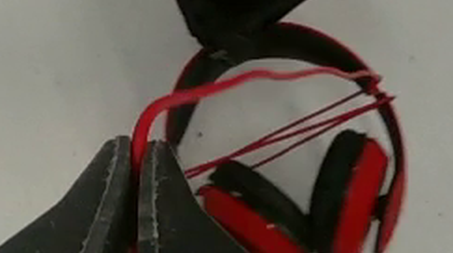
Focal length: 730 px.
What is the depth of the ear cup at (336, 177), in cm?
48.5
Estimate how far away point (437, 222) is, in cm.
61.6
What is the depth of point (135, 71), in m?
0.65
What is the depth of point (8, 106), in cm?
61.3
